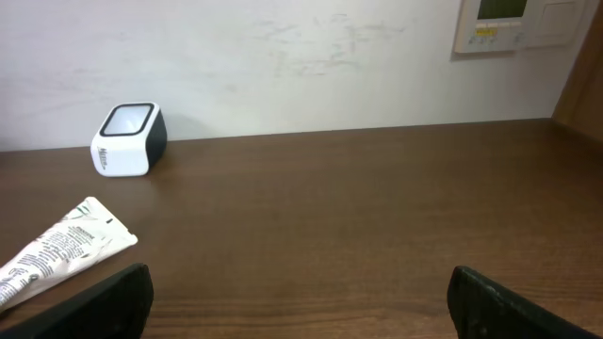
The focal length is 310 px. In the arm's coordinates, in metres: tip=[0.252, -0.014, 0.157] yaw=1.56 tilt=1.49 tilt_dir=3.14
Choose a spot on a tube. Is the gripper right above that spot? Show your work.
Tube: at (57, 250)
Going straight down, the gripper lands: below the image
Offset right in the image ≈ -0.254 m
Offset up in the image ≈ 0.157 m
Image right, in the arm's axes = (cos(yaw), sin(yaw)) = (cos(1.56), sin(1.56)) = (0.011, 1.000)
Image up, in the arm's axes = (-sin(yaw), cos(yaw)) = (-1.000, 0.011)
Move = offset right × image right + offset up × image up = -0.254 × (0.011, 1.000) + 0.157 × (-1.000, 0.011) = (-0.160, -0.252) m
Goal = tip + move = (0.252, -0.014) + (-0.160, -0.252) = (0.092, -0.266) m
Length of the move = √((-0.160)² + (-0.252)²) = 0.299 m
Lined up (within 0.02 m)? 0.299 ≥ 0.02, so no
